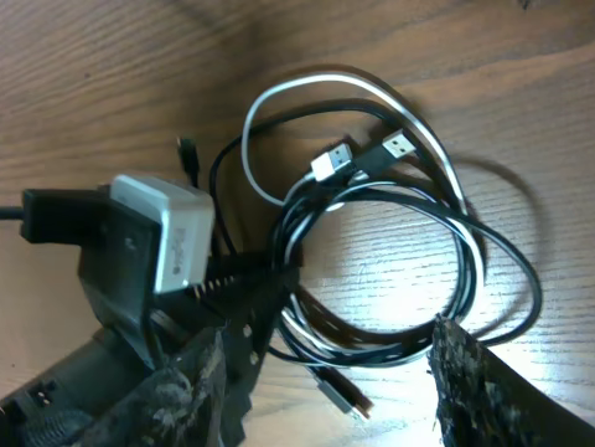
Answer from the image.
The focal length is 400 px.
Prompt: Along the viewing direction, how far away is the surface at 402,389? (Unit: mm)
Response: Roughly 260 mm

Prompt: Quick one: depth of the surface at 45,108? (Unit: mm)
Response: Roughly 335 mm

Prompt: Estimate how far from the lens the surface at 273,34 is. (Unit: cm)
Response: Roughly 23.4 cm

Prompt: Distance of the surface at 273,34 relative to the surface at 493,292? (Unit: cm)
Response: Roughly 19.4 cm

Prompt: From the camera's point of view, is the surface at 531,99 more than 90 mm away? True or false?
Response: True

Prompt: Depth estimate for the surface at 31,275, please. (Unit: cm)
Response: Roughly 40.9 cm

